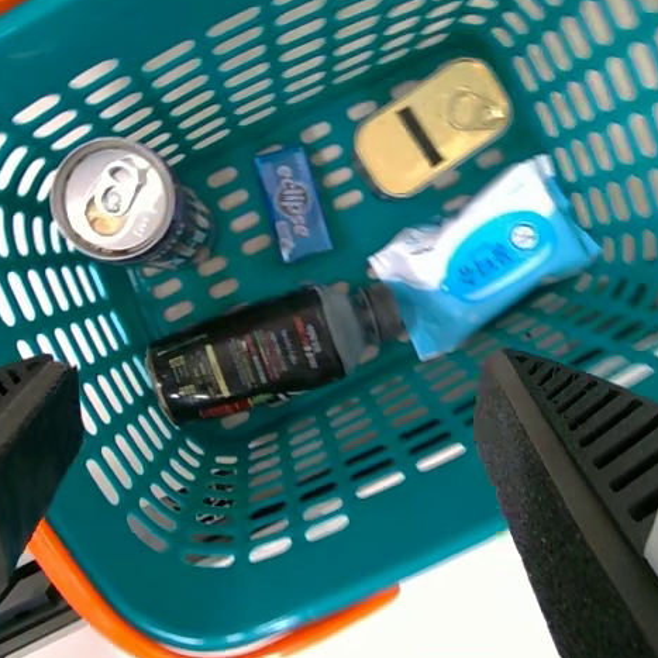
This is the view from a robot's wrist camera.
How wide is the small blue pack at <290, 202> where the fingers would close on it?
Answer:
35 mm
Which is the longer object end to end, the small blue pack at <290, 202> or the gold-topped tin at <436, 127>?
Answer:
the gold-topped tin
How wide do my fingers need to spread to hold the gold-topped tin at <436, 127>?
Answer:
56 mm
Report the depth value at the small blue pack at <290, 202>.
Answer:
370 mm
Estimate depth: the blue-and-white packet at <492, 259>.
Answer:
353 mm
